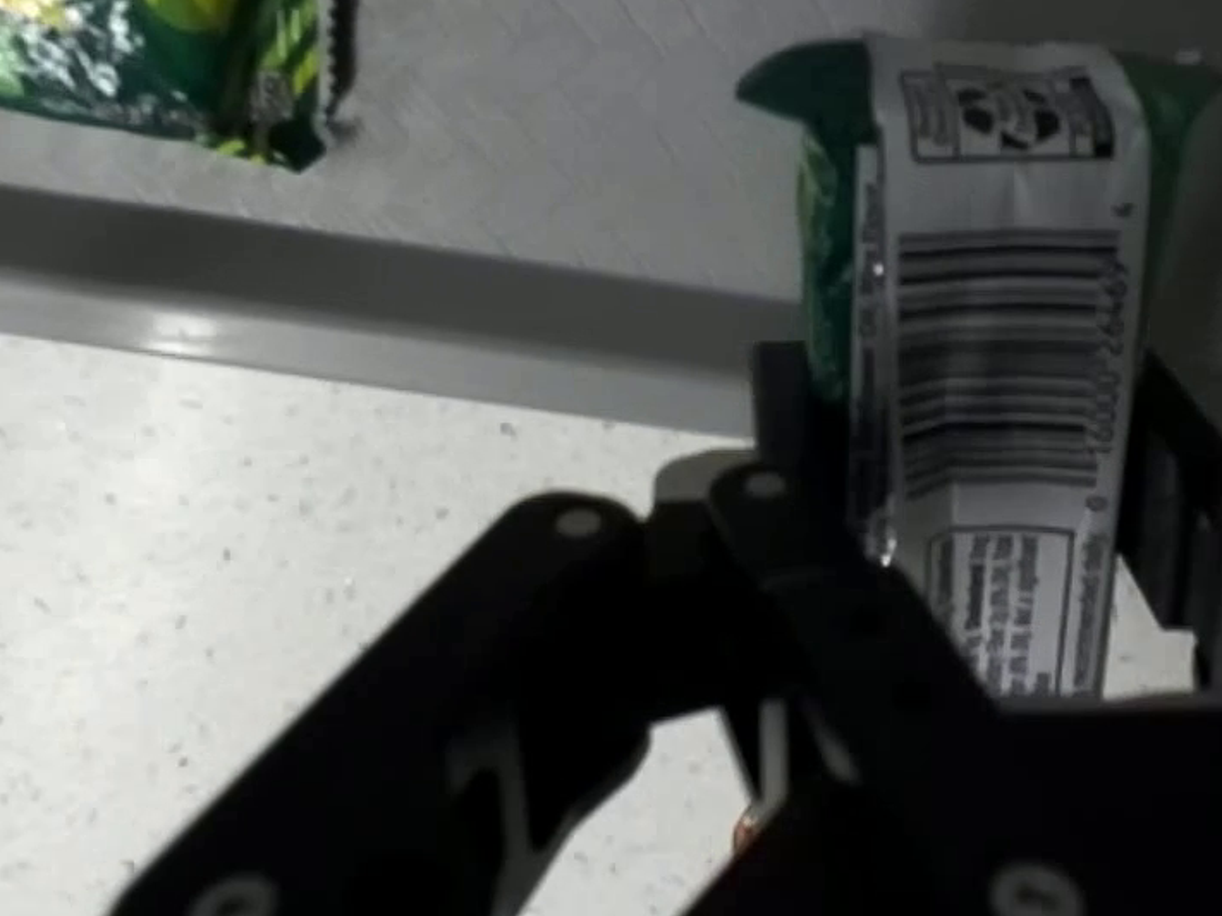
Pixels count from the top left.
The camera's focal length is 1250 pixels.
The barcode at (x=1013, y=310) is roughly 0.026 m across.
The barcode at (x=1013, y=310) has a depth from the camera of 0.140 m.
